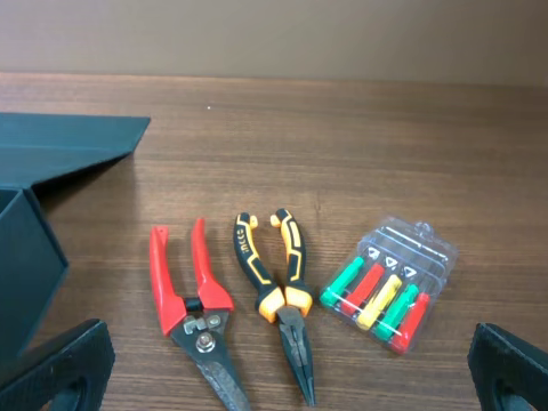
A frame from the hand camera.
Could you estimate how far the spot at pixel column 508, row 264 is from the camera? I'd say 31.2 cm.
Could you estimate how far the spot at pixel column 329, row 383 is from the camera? I'd say 23.5 cm.
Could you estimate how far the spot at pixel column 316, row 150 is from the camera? I'd say 43.7 cm.
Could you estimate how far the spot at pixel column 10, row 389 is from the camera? I'd say 6.4 cm.
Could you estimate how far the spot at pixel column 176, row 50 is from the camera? I'd say 56.1 cm.
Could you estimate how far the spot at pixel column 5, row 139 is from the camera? I'd say 43.7 cm.
